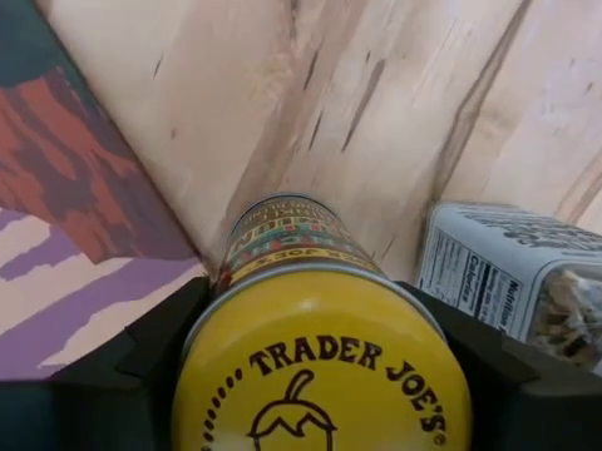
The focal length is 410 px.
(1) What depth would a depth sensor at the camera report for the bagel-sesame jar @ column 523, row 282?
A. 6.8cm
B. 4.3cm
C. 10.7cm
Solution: C. 10.7cm
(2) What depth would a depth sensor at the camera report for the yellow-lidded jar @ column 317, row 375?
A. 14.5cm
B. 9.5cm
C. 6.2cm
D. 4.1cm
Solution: C. 6.2cm
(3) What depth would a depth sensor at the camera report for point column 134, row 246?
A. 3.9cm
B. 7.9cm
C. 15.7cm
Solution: C. 15.7cm
